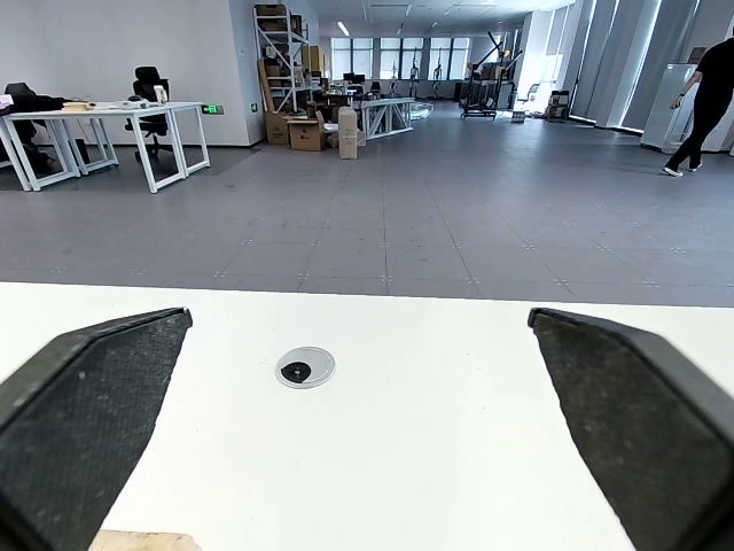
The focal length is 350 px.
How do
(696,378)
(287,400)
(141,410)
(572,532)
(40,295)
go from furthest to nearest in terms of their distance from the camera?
(40,295) → (287,400) → (572,532) → (141,410) → (696,378)

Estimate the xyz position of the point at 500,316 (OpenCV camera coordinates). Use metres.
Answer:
(0.163, 0.021, 0.409)

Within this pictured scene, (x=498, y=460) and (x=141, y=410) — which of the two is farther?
(x=498, y=460)

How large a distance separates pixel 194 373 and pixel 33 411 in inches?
12.18

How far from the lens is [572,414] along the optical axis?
8.0cm

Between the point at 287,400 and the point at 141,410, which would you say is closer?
the point at 141,410

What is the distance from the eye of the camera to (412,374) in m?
0.334

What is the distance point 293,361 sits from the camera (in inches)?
13.70

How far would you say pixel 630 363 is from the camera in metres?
0.064

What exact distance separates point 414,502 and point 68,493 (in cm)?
22.5

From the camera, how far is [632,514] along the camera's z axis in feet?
0.202

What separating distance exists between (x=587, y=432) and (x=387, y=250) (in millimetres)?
2177

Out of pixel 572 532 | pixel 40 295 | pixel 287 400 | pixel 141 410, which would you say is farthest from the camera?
pixel 40 295

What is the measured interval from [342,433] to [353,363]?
8.0 cm

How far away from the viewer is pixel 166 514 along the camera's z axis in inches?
9.17

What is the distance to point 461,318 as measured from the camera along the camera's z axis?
1.330 feet

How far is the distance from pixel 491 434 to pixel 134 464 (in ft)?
0.872

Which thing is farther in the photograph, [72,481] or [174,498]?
[174,498]

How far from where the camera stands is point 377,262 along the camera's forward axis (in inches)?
82.88

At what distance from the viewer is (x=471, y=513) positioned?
0.233m

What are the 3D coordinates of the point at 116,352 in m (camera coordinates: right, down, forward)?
(-0.051, 0.011, 0.072)

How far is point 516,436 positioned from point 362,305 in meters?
0.217

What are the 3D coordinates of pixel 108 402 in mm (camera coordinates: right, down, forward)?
(-51, 21, 70)
